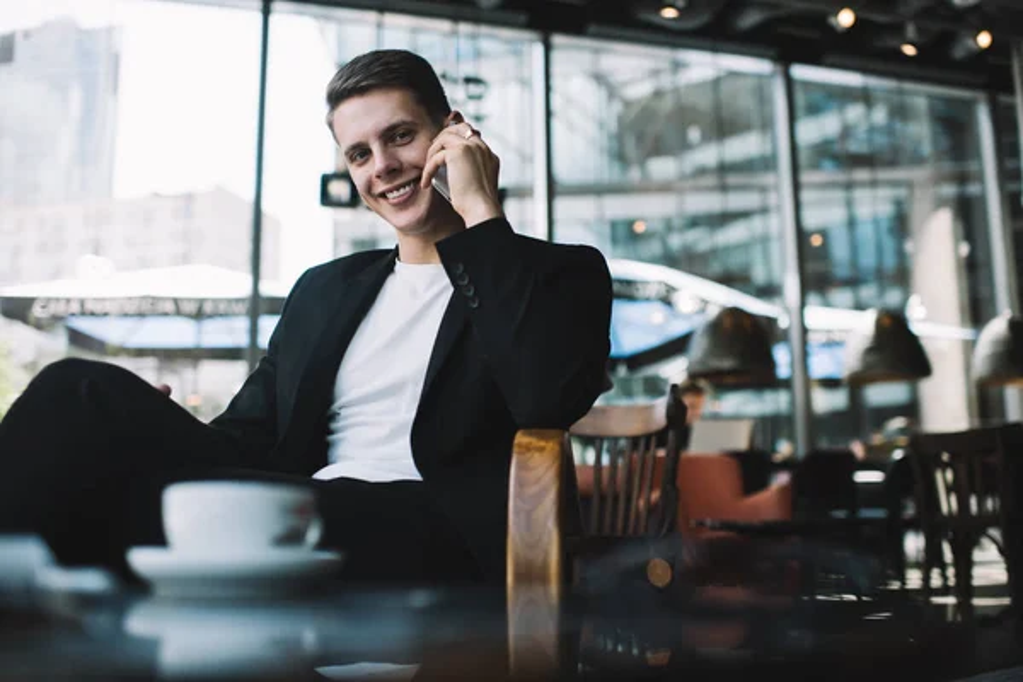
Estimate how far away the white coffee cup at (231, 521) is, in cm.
41.7
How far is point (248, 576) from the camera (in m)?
0.39
